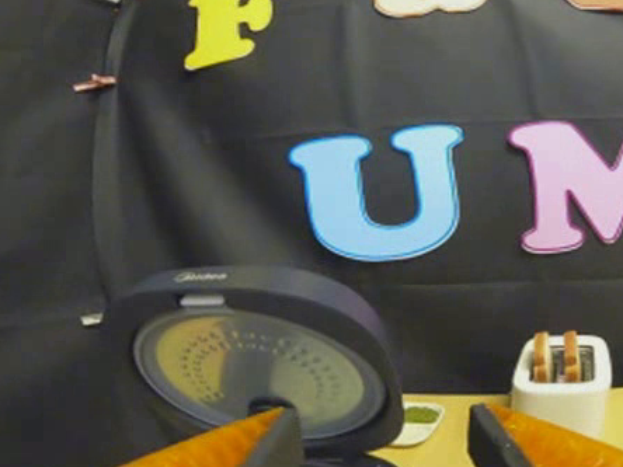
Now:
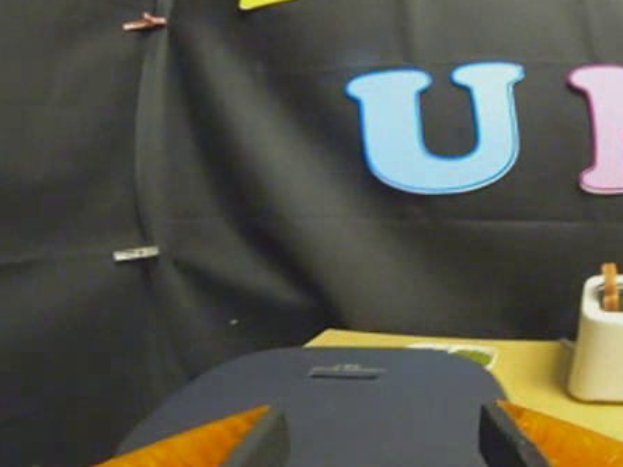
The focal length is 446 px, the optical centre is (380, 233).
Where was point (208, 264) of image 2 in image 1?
hidden
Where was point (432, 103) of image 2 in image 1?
[373, 170]
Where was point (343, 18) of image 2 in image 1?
[284, 80]
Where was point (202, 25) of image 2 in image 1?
[150, 87]
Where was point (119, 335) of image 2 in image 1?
[92, 394]
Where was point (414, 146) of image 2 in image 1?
[357, 215]
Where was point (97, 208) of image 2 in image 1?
[60, 276]
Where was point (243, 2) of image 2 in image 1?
[188, 62]
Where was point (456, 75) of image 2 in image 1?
[396, 139]
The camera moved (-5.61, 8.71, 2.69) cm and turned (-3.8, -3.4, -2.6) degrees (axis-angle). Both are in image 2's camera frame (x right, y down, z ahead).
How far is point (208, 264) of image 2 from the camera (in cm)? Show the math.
Match in image 1: hidden, so can't triangulate
Estimated depth ≈ 103.0 cm
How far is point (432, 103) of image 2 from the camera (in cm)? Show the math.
Match in image 1: (373, 170)
Lens distortion: too large to triangulate
Estimated depth ≈ 80.8 cm
